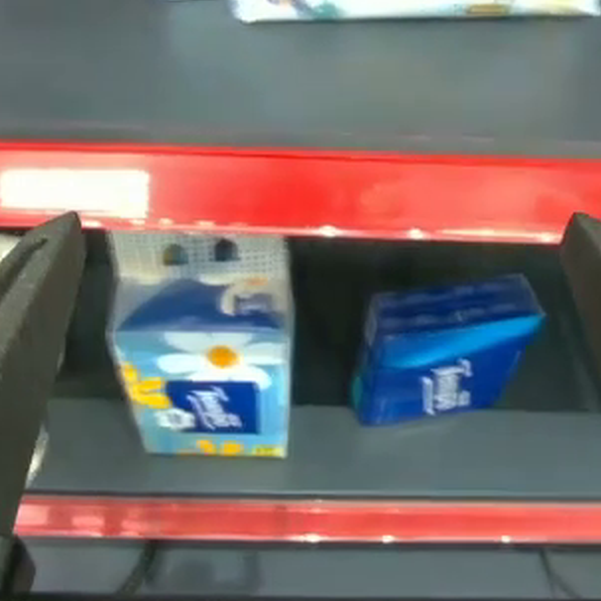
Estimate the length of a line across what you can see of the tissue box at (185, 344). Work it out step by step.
Actual size ~ 13.5 cm
Opposite edges: (109, 343), (289, 347)
Size in the image = sqrt((289 - 109)**2 + (347 - 343)**2) = 180 px
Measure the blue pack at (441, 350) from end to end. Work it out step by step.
Actual size ~ 15.4 cm
Opposite edges: (359, 362), (534, 337)
Size in the image = sqrt((534 - 359)**2 + (362 - 337)**2) = 177 px
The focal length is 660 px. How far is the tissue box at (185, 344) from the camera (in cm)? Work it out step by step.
Depth = focal length * actual size / size in the image = 660 * 13.5 / 180 = 49.5 cm
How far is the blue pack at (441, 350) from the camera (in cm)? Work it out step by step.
Depth = focal length * actual size / size in the image = 660 * 15.4 / 177 = 57.4 cm
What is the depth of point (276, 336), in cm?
48.6
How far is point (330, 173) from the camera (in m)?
0.296
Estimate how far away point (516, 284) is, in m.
0.579
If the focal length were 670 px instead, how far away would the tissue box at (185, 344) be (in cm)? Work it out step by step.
Depth = focal length * actual size / size in the image = 670 * 13.5 / 180 = 50.2 cm
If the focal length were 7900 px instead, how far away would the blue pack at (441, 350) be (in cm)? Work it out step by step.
Depth = focal length * actual size / size in the image = 7900 * 15.4 / 177 = 687.3 cm
